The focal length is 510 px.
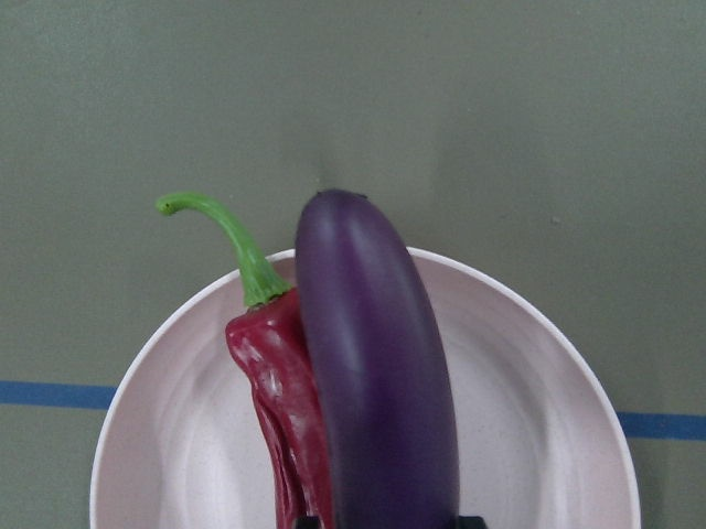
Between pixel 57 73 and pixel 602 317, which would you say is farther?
pixel 57 73

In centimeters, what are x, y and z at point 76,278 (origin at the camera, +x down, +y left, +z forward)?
(0.5, 12.3, 22.8)

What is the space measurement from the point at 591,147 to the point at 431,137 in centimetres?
6.5

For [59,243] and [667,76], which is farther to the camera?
[59,243]

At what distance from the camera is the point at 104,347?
0.226 metres

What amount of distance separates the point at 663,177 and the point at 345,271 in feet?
0.471

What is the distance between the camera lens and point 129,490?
0.204 m

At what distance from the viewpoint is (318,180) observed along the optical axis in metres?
0.219

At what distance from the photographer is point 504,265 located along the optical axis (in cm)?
21.1

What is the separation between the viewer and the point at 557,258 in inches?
8.24

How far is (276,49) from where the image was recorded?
0.728ft

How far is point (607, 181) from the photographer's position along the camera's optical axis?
0.208m

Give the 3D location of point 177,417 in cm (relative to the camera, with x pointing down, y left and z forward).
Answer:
(6.2, 7.3, 21.2)

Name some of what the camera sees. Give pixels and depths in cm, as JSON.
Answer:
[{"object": "chili", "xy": [270, 375], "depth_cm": 16.9}]

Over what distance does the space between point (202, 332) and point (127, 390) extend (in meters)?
0.035

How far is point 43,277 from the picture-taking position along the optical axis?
0.751 ft

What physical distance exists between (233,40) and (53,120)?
0.089 metres
